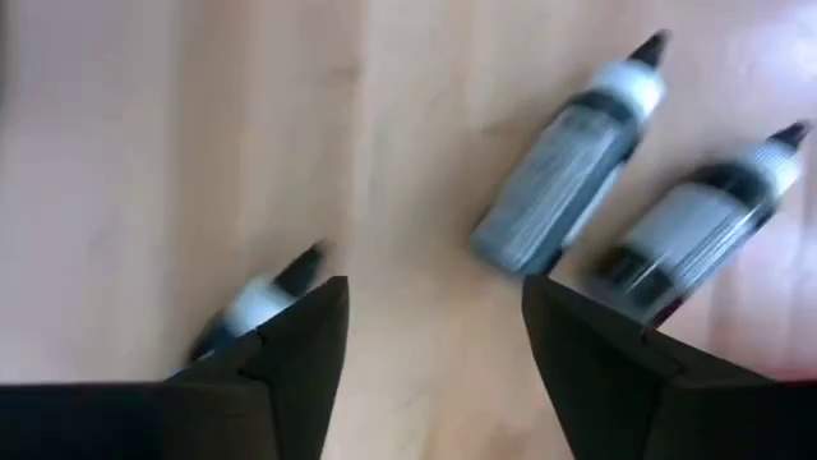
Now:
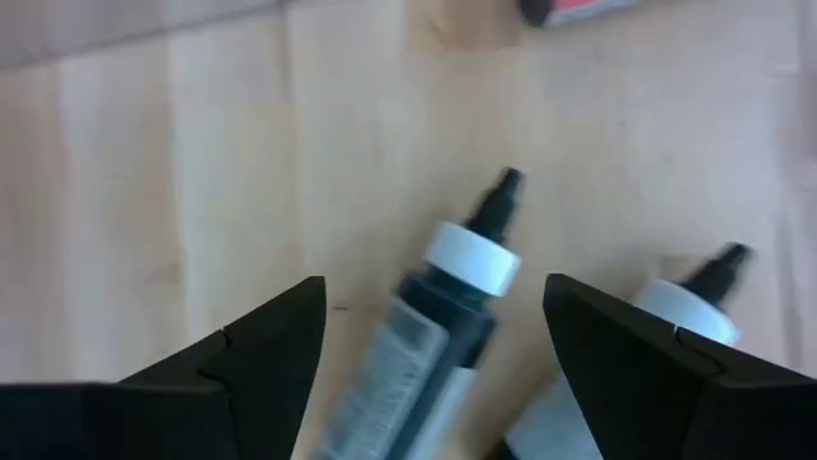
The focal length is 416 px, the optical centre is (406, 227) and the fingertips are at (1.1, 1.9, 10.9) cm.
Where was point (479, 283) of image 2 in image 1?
[639, 100]
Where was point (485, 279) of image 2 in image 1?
[642, 98]
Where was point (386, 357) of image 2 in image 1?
[563, 148]
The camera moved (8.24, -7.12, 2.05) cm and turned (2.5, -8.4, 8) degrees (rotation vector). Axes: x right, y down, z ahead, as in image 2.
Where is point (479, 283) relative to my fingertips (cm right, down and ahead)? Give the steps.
In image 1: (639, 100)
Lens distortion: small
Without the rotation = (639, 100) rotated by (-2.5, 8.4, -8) degrees = (701, 70)
Disparity in x = 701 - 479 = 222 px
Pixels from centre = 701 - 406 = 295 px
Depth = (focal length · move right - pixels from centre · move ahead) / disparity = (416 · 8.24 - 295 · 2.05) / 222 = (3427.84 - 604.75) / 222 = 2823.09 / 222 = 12.7 cm
Right of the camera = (x - centre x) · depth / focal length = (479 - 406) · 12.7 / 416 = 2.2 cm
Down from the camera = (y - centre y) · depth / focal length = (283 - 227) · 12.7 / 416 = 1.7 cm
From the fingertips = (right, down, depth) - fingertips = (2.2, 1.7, 12.7) - (1.1, 1.9, 10.9) = (1.1, -0.2, 1.8) cm
Would closing now pinch that exact spot? no
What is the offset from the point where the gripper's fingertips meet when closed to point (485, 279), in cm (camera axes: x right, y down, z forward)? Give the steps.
In image 1: (642, 98)
Lens distortion: small
Without the rotation = (642, 98) rotated by (-2.5, 8.4, -8) degrees = (704, 68)
Disparity in x = 704 - 485 = 219 px
Pixels from centre = 704 - 406 = 298 px
Depth = (focal length · move right - pixels from centre · move ahead) / disparity = (416 · 8.24 - 298 · 2.05) / 219 = (3427.84 - 610.9) / 219 = 2816.94 / 219 = 12.9 cm
Right of the camera = (x - centre x) · depth / focal length = (485 - 406) · 12.9 / 416 = 2.4 cm
Down from the camera = (y - centre y) · depth / focal length = (279 - 227) · 12.9 / 416 = 1.6 cm
From the fingertips = (right, down, depth) - fingertips = (2.4, 1.6, 12.9) - (1.1, 1.9, 10.9) = (1.3, -0.3, 2.0) cm
Would closing now pinch that exact spot? no
